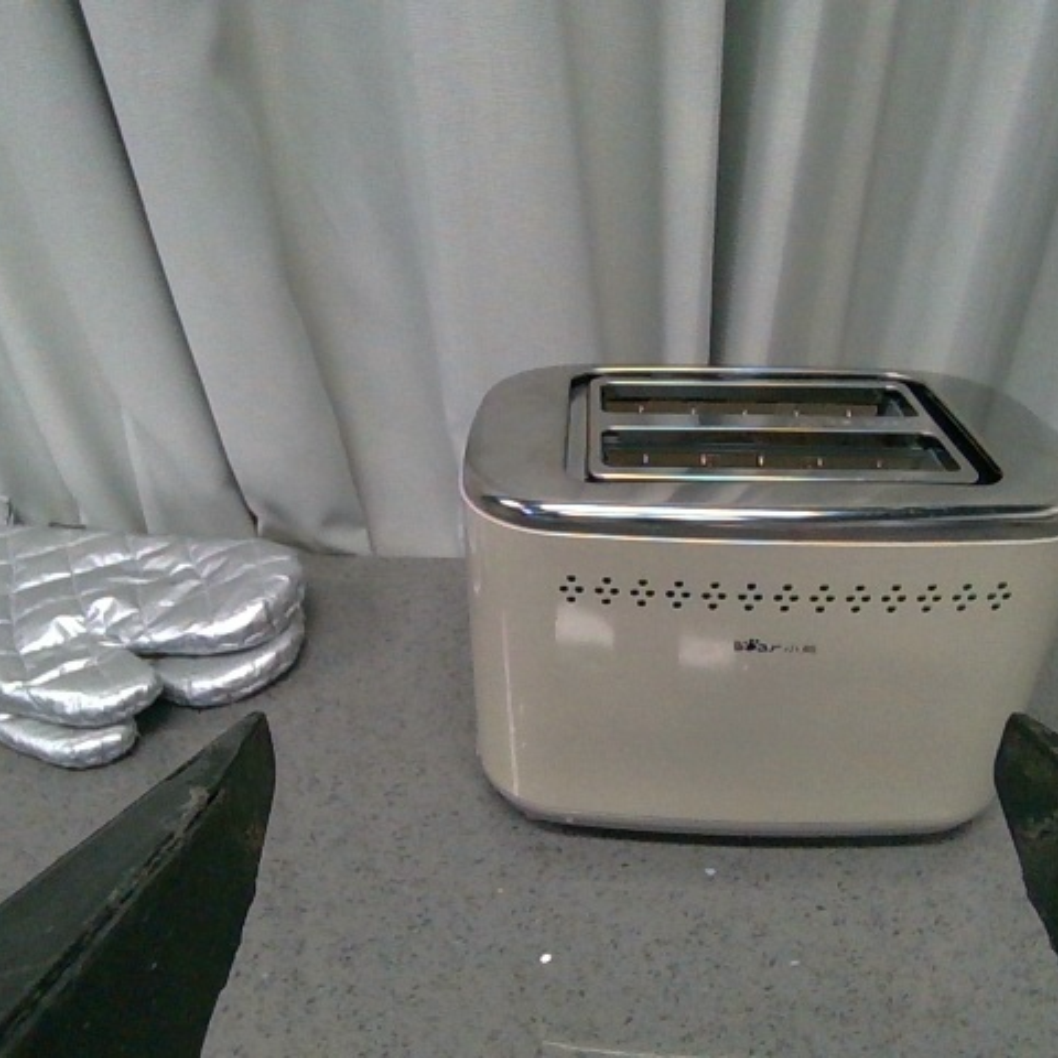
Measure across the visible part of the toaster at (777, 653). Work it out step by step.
Physical size: about 21.9 cm
Edges: (774, 834), (782, 371)
Size in the image = sqrt((782 - 774)^2 + (834 - 371)^2) = 463 px
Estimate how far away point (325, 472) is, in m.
0.594
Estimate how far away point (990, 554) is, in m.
0.317
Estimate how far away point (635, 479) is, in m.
0.331
